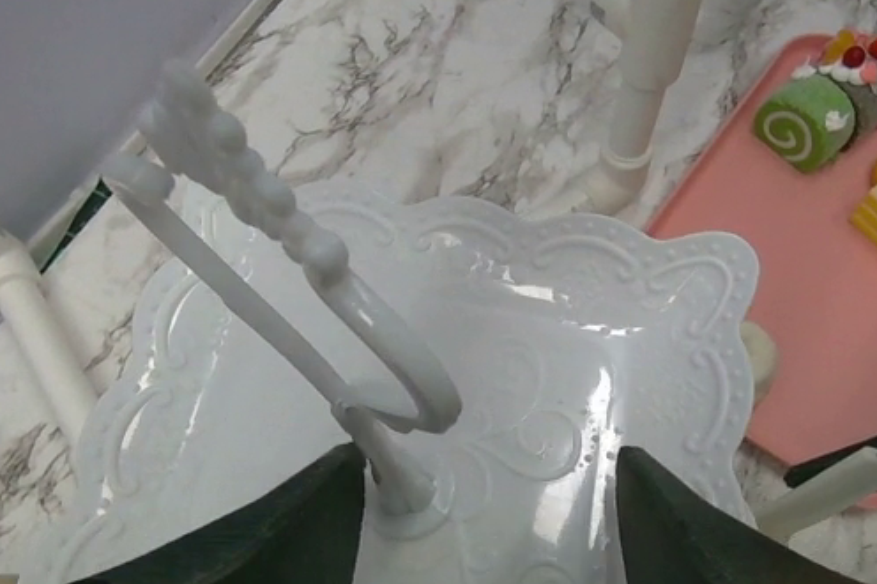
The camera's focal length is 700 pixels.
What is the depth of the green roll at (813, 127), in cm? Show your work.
Real span ≈ 5.5 cm
Opposite edges: (778, 92), (837, 151)
Span in pixels = √((837 − 778)² + (151 − 92)²) = 83 px
Distance = focal length × real span ÷ span in pixels = 700 × 5.5 ÷ 83 = 46.4 cm
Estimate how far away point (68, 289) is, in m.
0.459
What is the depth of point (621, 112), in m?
0.398
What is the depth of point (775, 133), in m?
0.476
